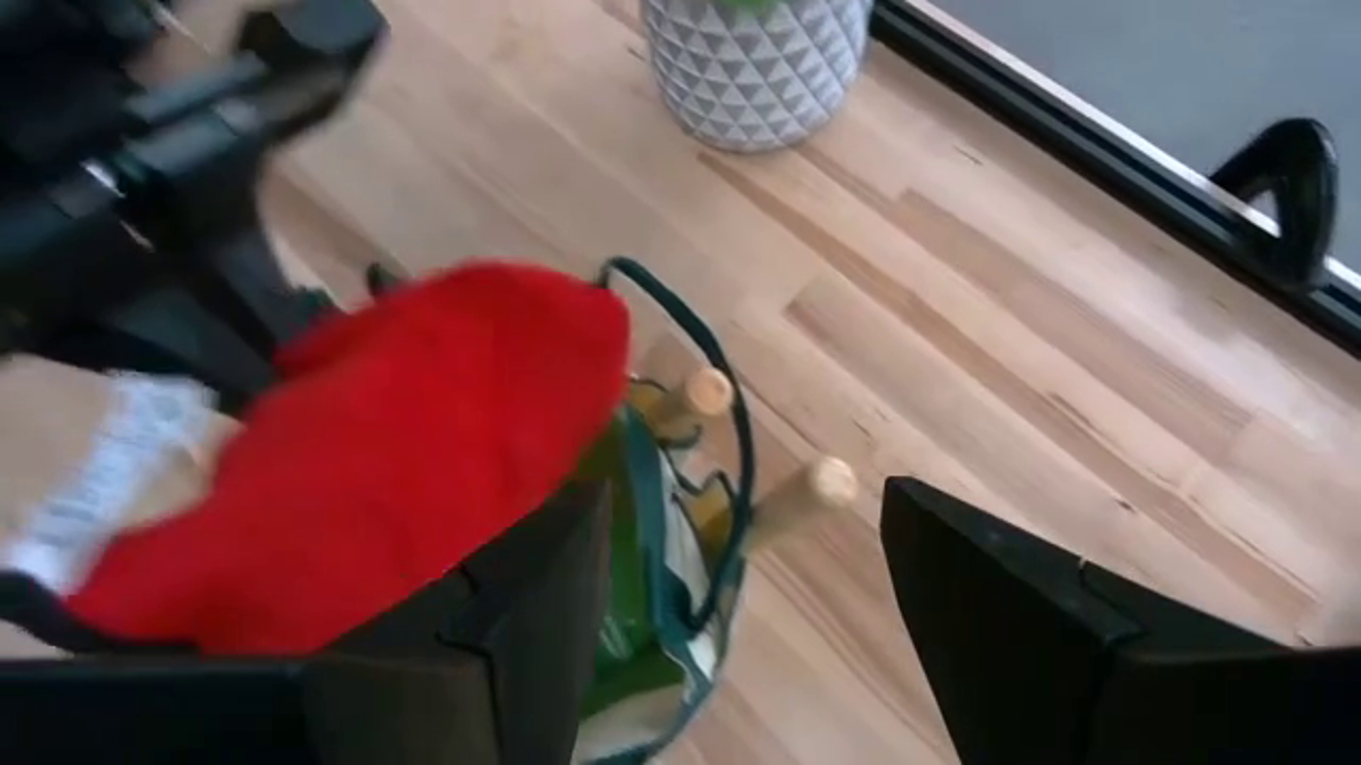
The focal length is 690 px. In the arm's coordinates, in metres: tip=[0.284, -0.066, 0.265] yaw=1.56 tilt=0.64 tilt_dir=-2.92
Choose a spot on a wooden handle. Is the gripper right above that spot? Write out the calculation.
Wooden handle: at (819, 489)
Spot straight below the gripper: (788, 536)
Gap right in the picture ≈ 0.011 m
Gap up in the picture ≈ 0.011 m
Picture right, in the arm's axes = (cos(yaw), sin(yaw)) = (cos(1.56), sin(1.56)) = (0.011, 1.000)
Picture up, in the arm's axes = (-sin(yaw), cos(yaw)) = (-1.000, 0.011)
Move = gap right * picture right + gap up * picture up = 0.011 * (0.011, 1.000) + 0.011 * (-1.000, 0.011) = (-0.011, 0.011) m
Target = tip + move = (0.284, -0.066) + (-0.011, 0.011) = (0.273, -0.055) m
Length of the move = sqrt((-0.011)^2 + 0.011^2) = 0.016 m
Lined up (within 0.02 m)? 0.016 < 0.02, so yes
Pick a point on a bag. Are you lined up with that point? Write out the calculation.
Bag: at (677, 566)
Spot straight below the gripper: (788, 536)
Gap right in the picture ≈ -0.039 m
Gap up in the picture ≈ -0.009 m
Picture right, in the arm's axes = (cos(yaw), sin(yaw)) = (cos(1.56), sin(1.56)) = (0.011, 1.000)
Picture up, in the arm's axes = (-sin(yaw), cos(yaw)) = (-1.000, 0.011)
Move = gap right * picture right + gap up * picture up = -0.039 * (0.011, 1.000) + (-0.009) * (-1.000, 0.011) = (0.009, -0.039) m
Target = tip + move = (0.284, -0.066) + (0.009, -0.039) = (0.293, -0.105) m
Length of the move = sqrt(0.009^2 + (-0.039)^2) = 0.040 m
Lined up (within 0.02 m)? 0.040 >= 0.02, so no
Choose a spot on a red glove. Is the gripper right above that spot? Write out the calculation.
Red glove: at (432, 417)
Spot straight below the gripper: (788, 536)
Gap right in the picture ≈ -0.076 m
Gap up in the picture ≈ 0.022 m
Picture right, in the arm's axes = (cos(yaw), sin(yaw)) = (cos(1.56), sin(1.56)) = (0.011, 1.000)
Picture up, in the arm's axes = (-sin(yaw), cos(yaw)) = (-1.000, 0.011)
Move = gap right * picture right + gap up * picture up = -0.076 * (0.011, 1.000) + 0.022 * (-1.000, 0.011) = (-0.023, -0.076) m
Target = tip + move = (0.284, -0.066) + (-0.023, -0.076) = (0.261, -0.142) m
Length of the move = sqrt((-0.023)^2 + (-0.076)^2) = 0.079 m
Lined up (within 0.02 m)? 0.079 >= 0.02, so no
